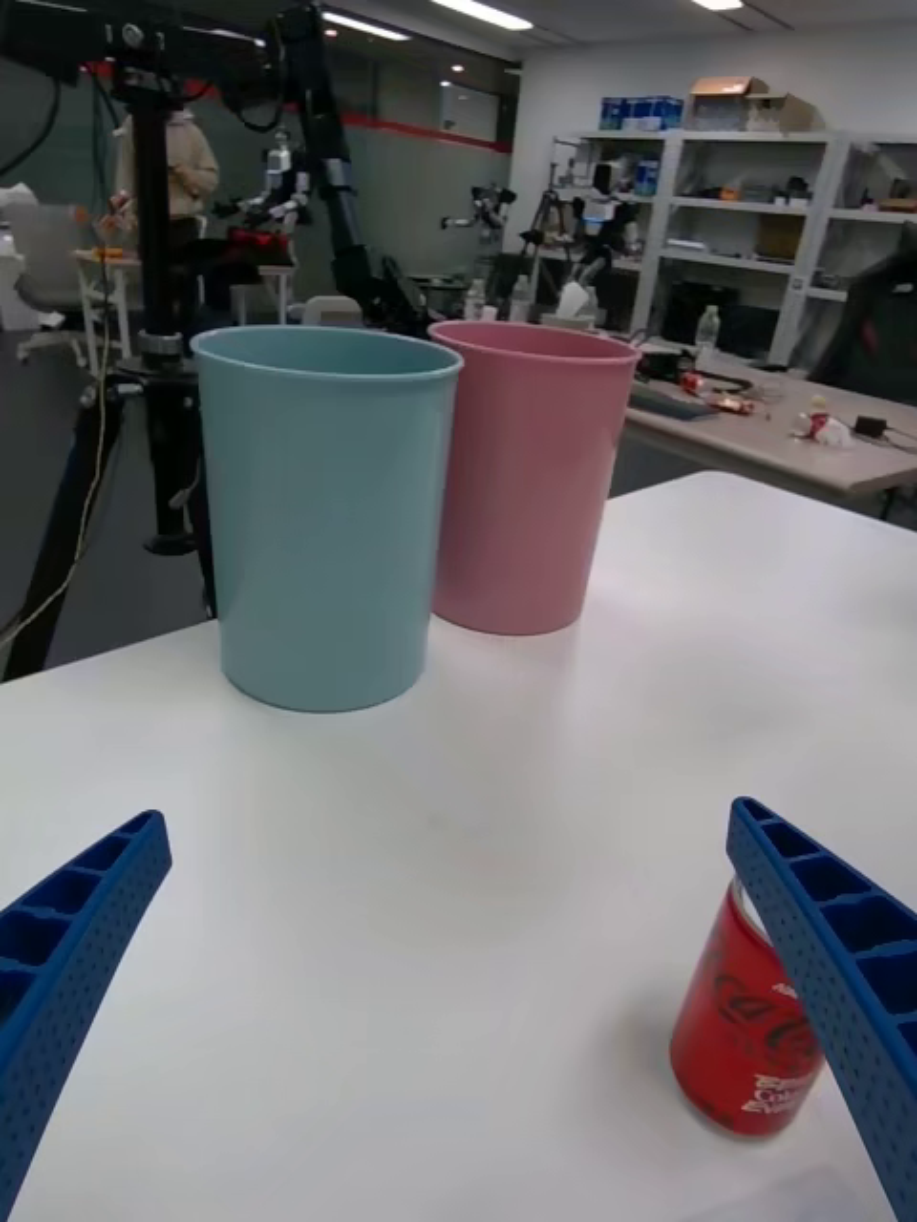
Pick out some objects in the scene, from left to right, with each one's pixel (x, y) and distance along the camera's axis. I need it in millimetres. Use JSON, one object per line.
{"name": "black tripod", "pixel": [167, 384], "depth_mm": 798}
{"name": "light blue bucket", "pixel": [327, 449], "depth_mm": 410}
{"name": "clear plastic bottle", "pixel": [474, 300], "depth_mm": 2478}
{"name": "pink bucket", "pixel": [537, 426], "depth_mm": 529}
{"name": "black keyboard", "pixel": [652, 400], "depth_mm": 1877}
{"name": "white metal shelf", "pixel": [679, 254], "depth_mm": 6802}
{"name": "clear plastic bottle", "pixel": [707, 333], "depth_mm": 2428}
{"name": "red soda can", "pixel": [746, 1053], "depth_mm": 267}
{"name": "white metal shelf", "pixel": [751, 207], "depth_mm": 6238}
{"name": "white metal shelf", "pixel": [778, 138], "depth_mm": 5953}
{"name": "cardboard box", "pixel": [778, 237], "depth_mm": 6290}
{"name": "white metal shelf", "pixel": [839, 214], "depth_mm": 5835}
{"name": "black office chair", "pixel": [872, 350], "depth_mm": 2899}

